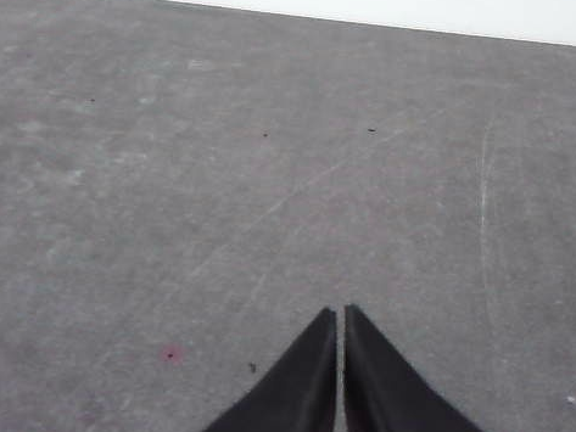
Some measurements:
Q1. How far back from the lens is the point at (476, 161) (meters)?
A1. Roughly 0.417m.

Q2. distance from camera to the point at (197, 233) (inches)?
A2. Roughly 12.9in.

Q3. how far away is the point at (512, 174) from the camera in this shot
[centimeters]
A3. Roughly 40.3cm.

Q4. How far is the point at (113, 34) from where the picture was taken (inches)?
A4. Roughly 23.0in.

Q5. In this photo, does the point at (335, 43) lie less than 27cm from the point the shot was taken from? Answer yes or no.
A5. No.

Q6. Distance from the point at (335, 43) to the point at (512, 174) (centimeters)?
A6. Roughly 29.5cm.

